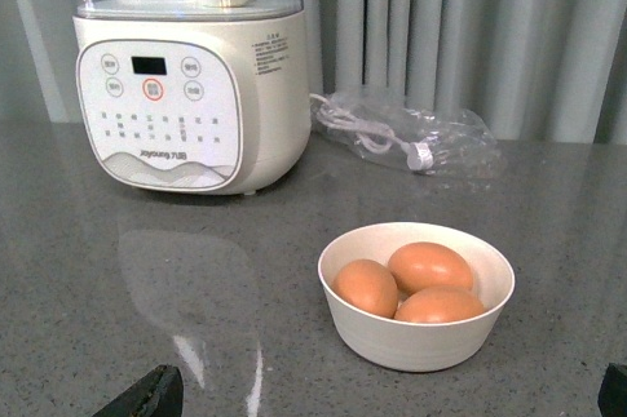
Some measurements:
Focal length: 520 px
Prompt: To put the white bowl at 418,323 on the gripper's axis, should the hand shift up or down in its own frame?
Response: Down.

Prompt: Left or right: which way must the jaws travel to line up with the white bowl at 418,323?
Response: Right.

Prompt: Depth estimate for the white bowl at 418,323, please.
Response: 267mm.

